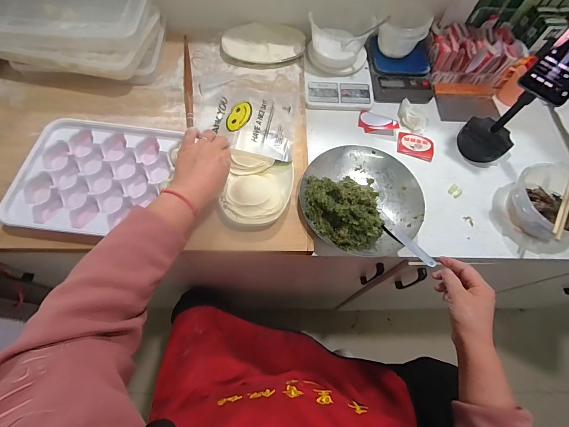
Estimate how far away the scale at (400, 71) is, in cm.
70.8
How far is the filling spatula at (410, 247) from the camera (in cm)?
49.7
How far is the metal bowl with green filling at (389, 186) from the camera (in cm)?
53.7
